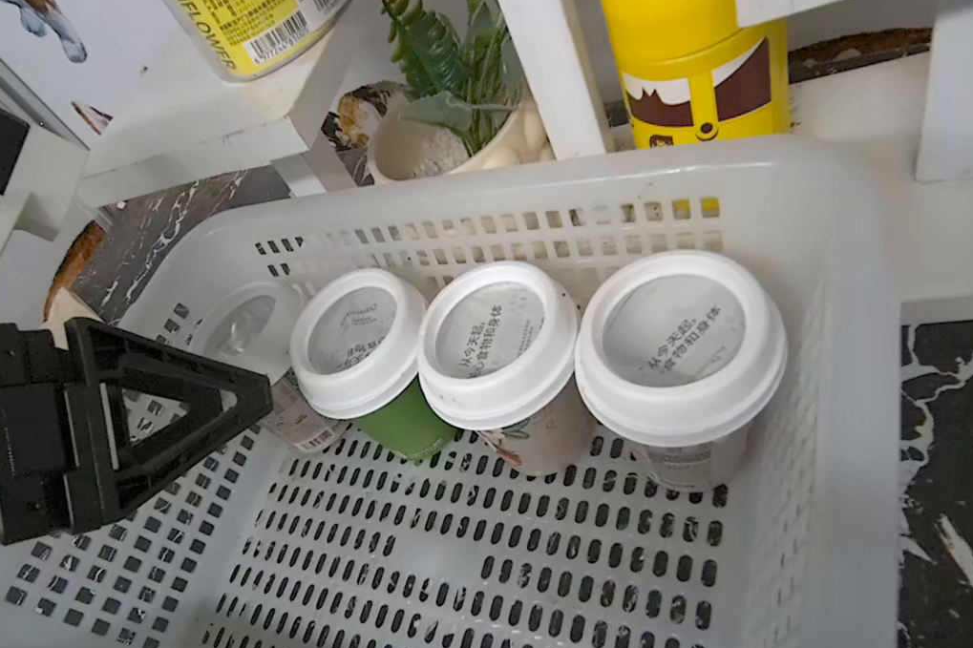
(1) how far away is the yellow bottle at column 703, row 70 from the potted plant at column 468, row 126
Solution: 115 millimeters
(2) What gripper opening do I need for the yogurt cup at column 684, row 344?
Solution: 68 millimeters
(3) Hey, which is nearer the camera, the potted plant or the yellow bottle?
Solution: the yellow bottle
